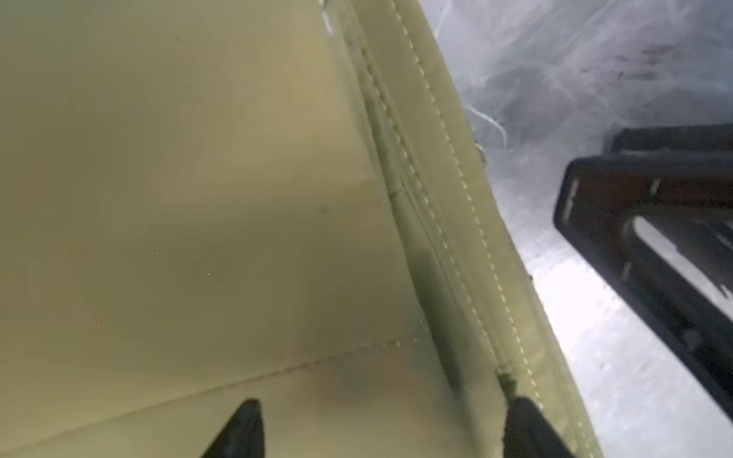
From the camera, how far is the surface at 673,56?
A) 0.194 metres
B) 0.115 metres
C) 0.068 metres
D) 0.327 metres
Answer: B
Tell me the distance from the viewpoint to the surface at 698,121.
A) 0.119 metres
B) 0.195 metres
Answer: A
Distance between the surface at 609,274 and the surface at 582,356 please
A) 0.033 metres
B) 0.052 metres
Answer: B
What's the range from the camera to the surface at 582,356?
A) 0.138 metres
B) 0.653 metres
C) 0.300 metres
D) 1.422 metres
Answer: A
